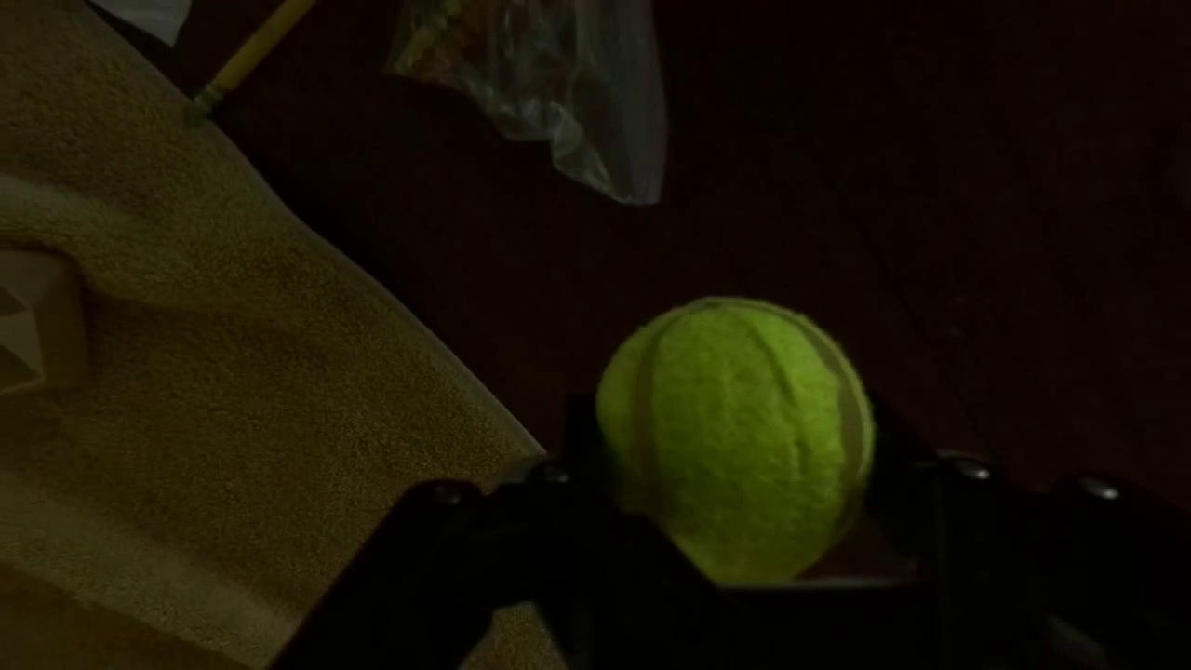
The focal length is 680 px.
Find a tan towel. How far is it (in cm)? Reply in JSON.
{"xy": [205, 473], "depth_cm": 31.1}
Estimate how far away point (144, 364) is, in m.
0.287
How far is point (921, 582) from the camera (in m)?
0.096
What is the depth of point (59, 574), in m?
0.319
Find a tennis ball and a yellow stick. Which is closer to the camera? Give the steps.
Tennis ball: at (733, 415), depth ≈ 12.9 cm
Yellow stick: at (229, 85), depth ≈ 24.7 cm
Comparison: 12.9 < 24.7
Closer: tennis ball
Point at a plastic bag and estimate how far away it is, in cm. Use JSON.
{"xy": [552, 59], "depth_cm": 20.7}
